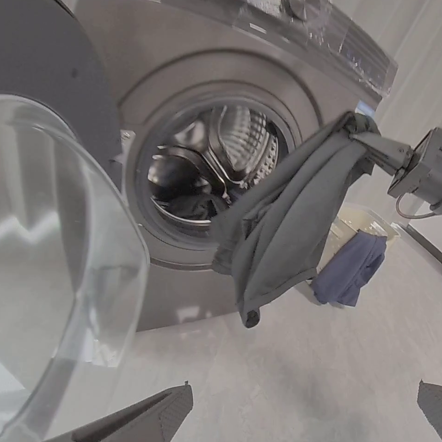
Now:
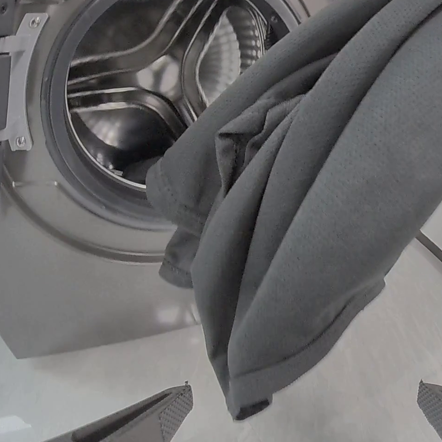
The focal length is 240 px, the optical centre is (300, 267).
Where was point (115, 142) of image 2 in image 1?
[159, 181]
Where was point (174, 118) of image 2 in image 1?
[202, 163]
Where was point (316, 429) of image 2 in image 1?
[309, 394]
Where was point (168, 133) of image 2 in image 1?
[199, 174]
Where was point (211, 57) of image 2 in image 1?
[227, 116]
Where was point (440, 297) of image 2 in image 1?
[435, 297]
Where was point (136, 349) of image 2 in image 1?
[178, 331]
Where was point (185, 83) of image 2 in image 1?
[210, 137]
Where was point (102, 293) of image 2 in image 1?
[162, 290]
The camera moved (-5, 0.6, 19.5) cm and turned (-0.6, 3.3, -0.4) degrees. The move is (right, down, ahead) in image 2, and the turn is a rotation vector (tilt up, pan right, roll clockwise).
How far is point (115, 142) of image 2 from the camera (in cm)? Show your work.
Match in image 1: (159, 181)
Lens distortion: too large to triangulate
Depth ≈ 39.6 cm
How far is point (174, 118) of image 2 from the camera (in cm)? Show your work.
Match in image 1: (202, 163)
Lens distortion: too large to triangulate
Depth ≈ 43.6 cm
